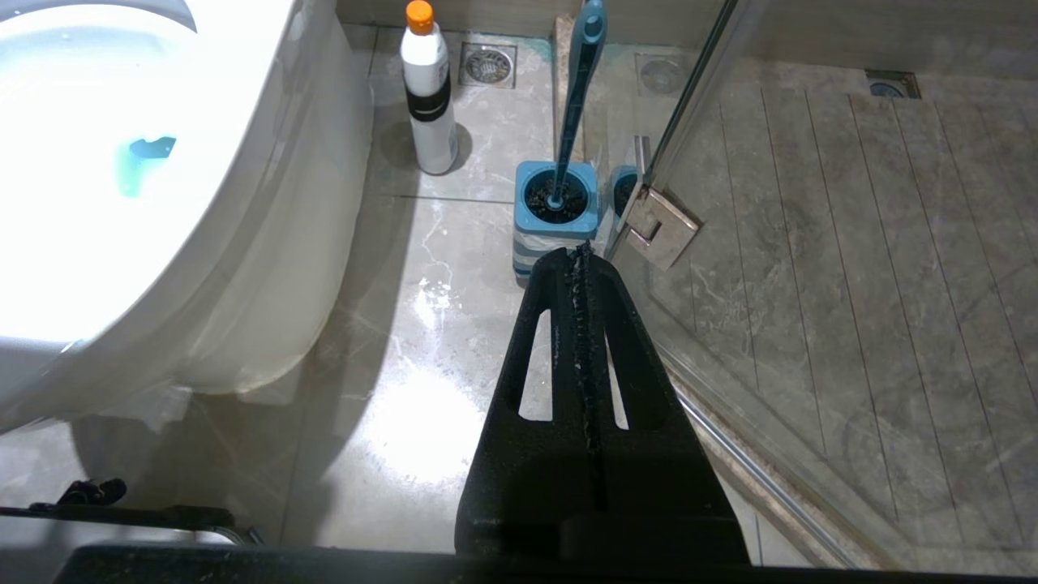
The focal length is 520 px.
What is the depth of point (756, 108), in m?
0.34
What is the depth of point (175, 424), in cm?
68.0
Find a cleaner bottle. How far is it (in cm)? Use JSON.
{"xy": [423, 47], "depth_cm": 63.9}
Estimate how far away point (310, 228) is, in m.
0.59
